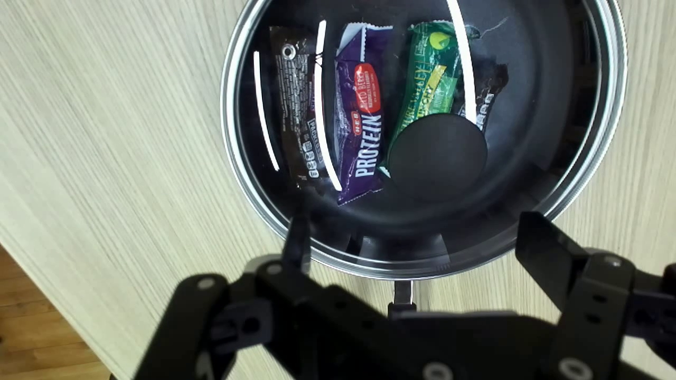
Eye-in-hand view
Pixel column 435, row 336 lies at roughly 9.1 cm from the camera.
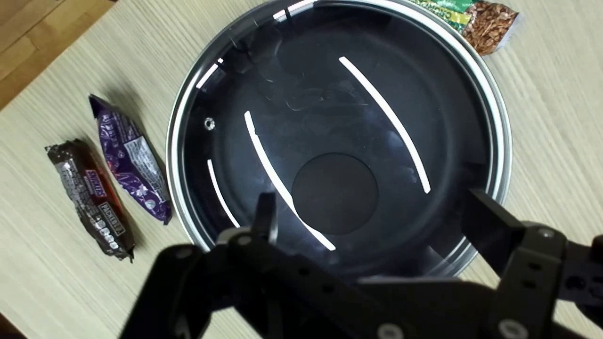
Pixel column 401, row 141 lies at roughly 33.3 cm from the camera.
